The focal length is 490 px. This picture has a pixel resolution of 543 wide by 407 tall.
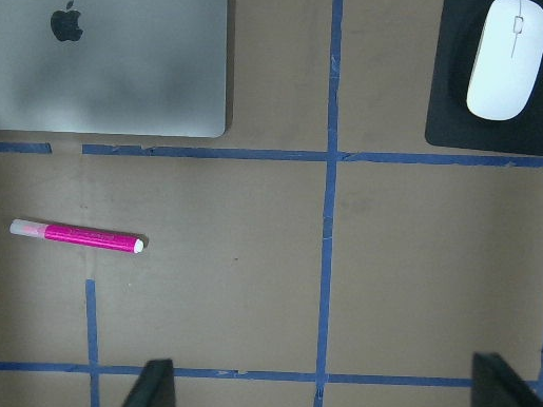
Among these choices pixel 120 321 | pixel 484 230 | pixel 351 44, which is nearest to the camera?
pixel 351 44

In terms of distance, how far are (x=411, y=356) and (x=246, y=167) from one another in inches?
10.61

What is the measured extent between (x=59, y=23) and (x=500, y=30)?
411 mm

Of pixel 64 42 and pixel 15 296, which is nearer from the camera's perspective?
pixel 64 42

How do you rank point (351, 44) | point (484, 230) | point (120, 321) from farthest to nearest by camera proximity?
point (120, 321), point (484, 230), point (351, 44)

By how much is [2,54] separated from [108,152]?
0.440ft

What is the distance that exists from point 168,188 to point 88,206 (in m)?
0.086

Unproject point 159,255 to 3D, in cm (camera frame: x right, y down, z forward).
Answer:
(-11.6, 5.4, 51.5)

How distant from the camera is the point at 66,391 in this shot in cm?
55.2

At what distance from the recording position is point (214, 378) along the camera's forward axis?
1.771 ft

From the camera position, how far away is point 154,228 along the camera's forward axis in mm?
509

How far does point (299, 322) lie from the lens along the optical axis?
0.522 metres

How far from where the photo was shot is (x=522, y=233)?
490mm

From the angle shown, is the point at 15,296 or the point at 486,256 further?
the point at 15,296

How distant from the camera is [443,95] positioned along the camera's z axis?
0.467 metres

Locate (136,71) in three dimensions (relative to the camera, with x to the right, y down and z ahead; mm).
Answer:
(-129, -127, 468)

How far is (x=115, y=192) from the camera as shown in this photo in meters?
0.503

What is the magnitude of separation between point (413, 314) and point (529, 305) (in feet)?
0.398

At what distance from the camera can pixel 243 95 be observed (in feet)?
1.563

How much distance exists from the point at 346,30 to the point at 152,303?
0.343 metres

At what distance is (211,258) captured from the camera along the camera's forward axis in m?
0.512

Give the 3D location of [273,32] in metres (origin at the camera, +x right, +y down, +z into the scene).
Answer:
(0.002, -0.164, 0.463)

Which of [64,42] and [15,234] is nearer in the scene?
[64,42]
